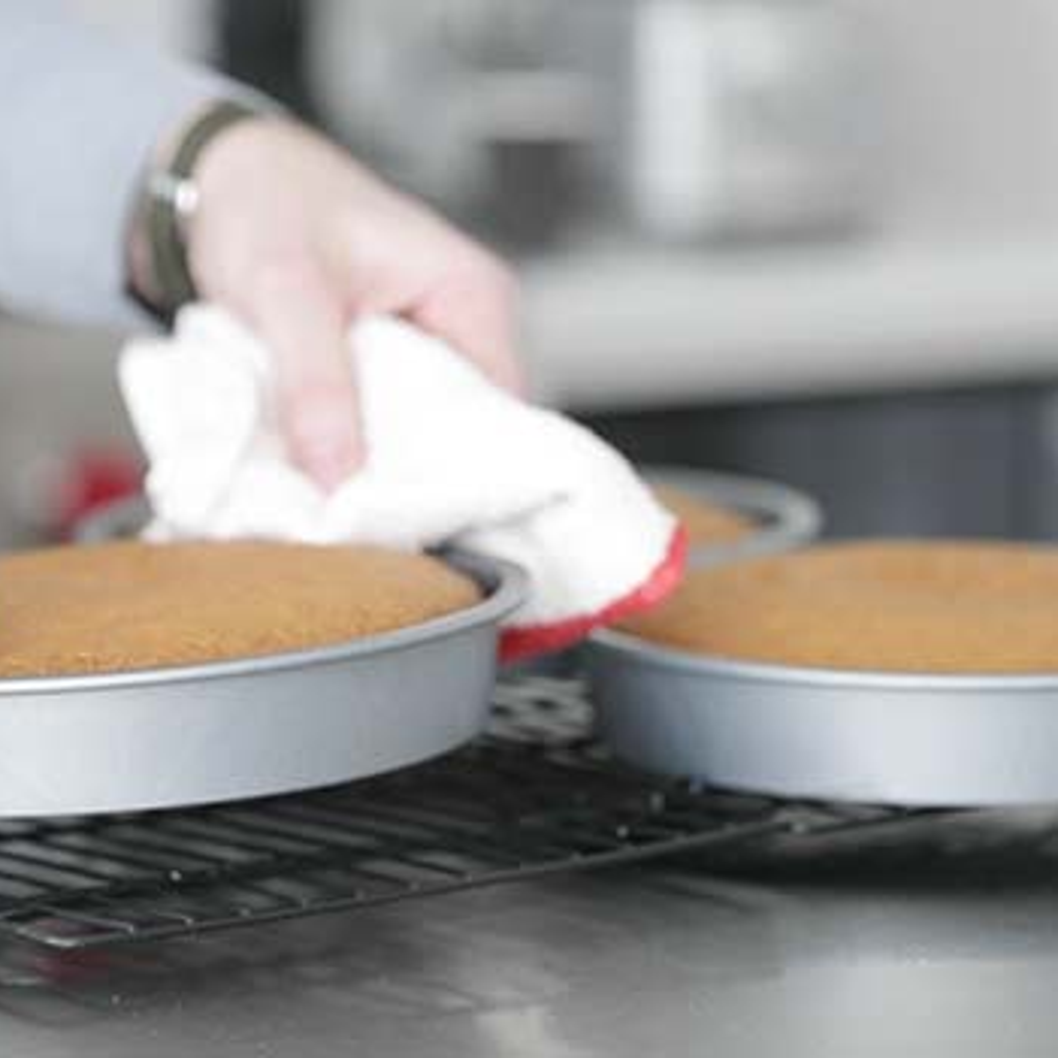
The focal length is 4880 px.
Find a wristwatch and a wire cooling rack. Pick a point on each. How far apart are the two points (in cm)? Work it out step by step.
Wristwatch: pixel (176, 210), depth ≈ 184.9 cm
Wire cooling rack: pixel (309, 841), depth ≈ 156.5 cm
Gap across the image ≈ 22.4 cm
Depth gap = 184.9 - 156.5 = 28.4 cm
Straight-line distance = sqrt(gap across the image^2 + depth gap^2) = sqrt(22.4^2 + 28.4^2) = 36.2 cm
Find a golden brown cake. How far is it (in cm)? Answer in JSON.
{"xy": [179, 603], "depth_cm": 149.0}
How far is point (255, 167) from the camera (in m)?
1.818
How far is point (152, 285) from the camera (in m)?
1.888
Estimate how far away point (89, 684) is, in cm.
142.8
